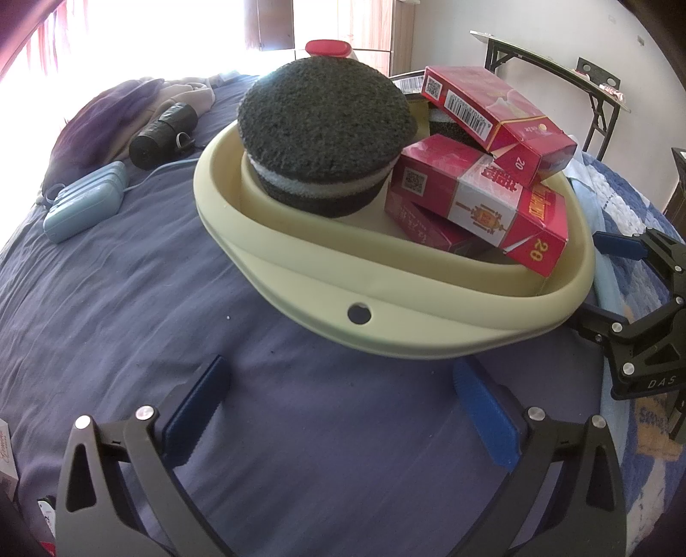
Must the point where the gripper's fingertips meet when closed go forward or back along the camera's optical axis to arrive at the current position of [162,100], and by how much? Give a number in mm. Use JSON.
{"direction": "forward", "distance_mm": 83}

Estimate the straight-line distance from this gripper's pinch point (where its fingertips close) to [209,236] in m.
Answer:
0.10

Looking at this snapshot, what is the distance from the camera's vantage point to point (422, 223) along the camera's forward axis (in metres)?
0.11

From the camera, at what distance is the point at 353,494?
73 millimetres

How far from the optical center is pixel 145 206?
15.7cm

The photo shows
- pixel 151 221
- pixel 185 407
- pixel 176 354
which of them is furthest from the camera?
pixel 151 221

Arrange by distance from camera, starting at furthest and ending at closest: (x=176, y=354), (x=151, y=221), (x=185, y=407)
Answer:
(x=151, y=221)
(x=176, y=354)
(x=185, y=407)

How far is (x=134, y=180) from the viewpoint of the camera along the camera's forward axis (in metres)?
0.18

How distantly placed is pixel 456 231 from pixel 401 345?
63mm

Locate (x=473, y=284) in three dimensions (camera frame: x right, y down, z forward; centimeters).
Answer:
(4.9, 0.1, 8.9)

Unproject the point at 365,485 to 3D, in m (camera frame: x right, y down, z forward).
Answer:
(0.009, 0.074, 0.075)

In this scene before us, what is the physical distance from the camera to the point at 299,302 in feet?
0.24

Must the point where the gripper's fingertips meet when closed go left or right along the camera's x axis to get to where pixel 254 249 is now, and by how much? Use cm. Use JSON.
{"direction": "left", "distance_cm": 2.8}

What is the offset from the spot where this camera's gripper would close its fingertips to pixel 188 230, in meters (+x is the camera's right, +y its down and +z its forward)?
(-0.094, -0.067, 0.010)

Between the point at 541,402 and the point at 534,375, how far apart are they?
14mm

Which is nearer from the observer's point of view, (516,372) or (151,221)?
(516,372)

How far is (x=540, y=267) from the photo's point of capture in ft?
0.27

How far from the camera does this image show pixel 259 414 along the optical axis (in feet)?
0.29

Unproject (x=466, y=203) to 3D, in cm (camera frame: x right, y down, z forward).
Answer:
(4.8, -3.1, 9.0)

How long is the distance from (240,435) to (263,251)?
0.07 m

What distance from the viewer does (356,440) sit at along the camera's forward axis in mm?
85

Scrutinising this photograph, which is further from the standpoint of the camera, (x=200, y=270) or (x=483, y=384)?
(x=200, y=270)

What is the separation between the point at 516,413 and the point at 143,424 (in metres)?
0.11

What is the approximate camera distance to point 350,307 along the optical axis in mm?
71

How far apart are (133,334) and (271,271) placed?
9.2 cm
